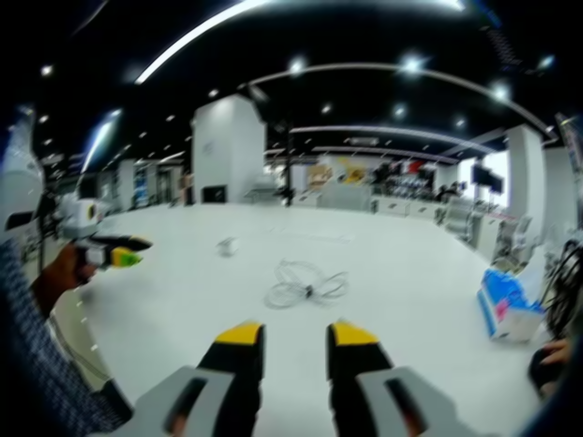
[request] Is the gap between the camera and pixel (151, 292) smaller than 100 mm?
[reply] Nope
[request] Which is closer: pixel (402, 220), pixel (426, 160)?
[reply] Pixel (402, 220)
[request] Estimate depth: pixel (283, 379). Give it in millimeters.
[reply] About 139 mm
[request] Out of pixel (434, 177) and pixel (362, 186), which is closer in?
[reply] Pixel (362, 186)
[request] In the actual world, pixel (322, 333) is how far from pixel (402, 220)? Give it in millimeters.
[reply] About 900 mm
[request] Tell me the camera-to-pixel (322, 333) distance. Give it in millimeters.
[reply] About 202 mm
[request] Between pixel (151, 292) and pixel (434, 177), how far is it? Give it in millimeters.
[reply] About 5839 mm
